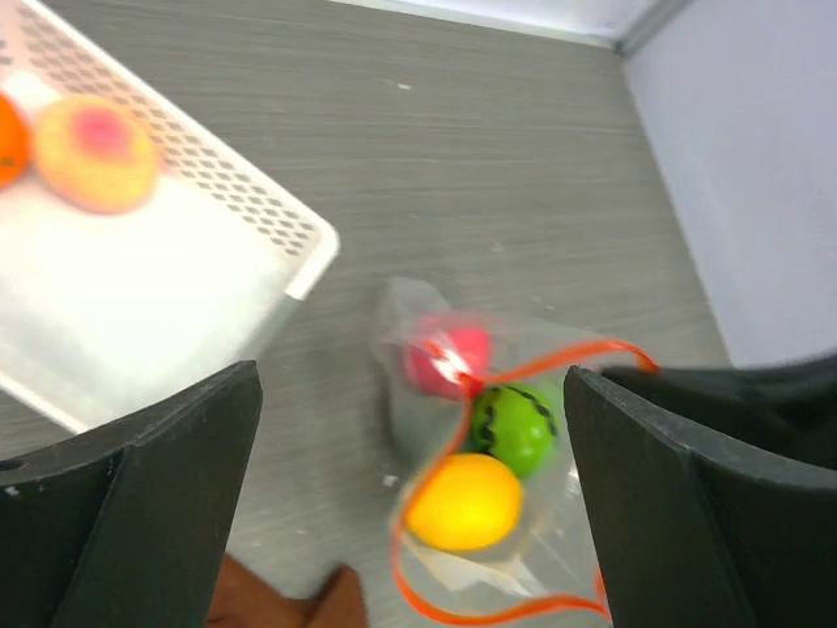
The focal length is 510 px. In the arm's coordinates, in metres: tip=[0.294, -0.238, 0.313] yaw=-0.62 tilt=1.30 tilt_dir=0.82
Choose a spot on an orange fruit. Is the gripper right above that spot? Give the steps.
Orange fruit: at (13, 157)
Going straight down, the gripper lands at: (247, 463)
Offset right in the picture: about -0.189 m
Offset up in the picture: about 0.187 m
Picture right, in the arm's axes = (cos(yaw), sin(yaw)) = (cos(-0.62), sin(-0.62)) = (0.814, -0.581)
Picture up, in the arm's axes = (-sin(yaw), cos(yaw)) = (0.581, 0.814)
Move = offset right * picture right + offset up * picture up = -0.189 * (0.814, -0.581) + 0.187 * (0.581, 0.814) = (-0.045, 0.262) m
Target = tip + move = (0.294, -0.238) + (-0.045, 0.262) = (0.249, 0.024) m
Distance to move = sqrt((-0.045)^2 + 0.262^2) = 0.266 m
Lined up (within 0.02 m)? 0.266 >= 0.02, so no
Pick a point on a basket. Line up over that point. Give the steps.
Basket: at (128, 306)
Going straight down, the gripper lands at: (247, 463)
Offset right in the picture: about -0.103 m
Offset up in the picture: about 0.108 m
Picture right, in the arm's axes = (cos(yaw), sin(yaw)) = (cos(-0.62), sin(-0.62)) = (0.814, -0.581)
Picture up, in the arm's axes = (-sin(yaw), cos(yaw)) = (0.581, 0.814)
Move = offset right * picture right + offset up * picture up = -0.103 * (0.814, -0.581) + 0.108 * (0.581, 0.814) = (-0.021, 0.148) m
Target = tip + move = (0.294, -0.238) + (-0.021, 0.148) = (0.273, -0.090) m
Distance to move = sqrt((-0.021)^2 + 0.148^2) = 0.149 m
Lined up already (within 0.02 m)? 0.149 >= 0.02, so no
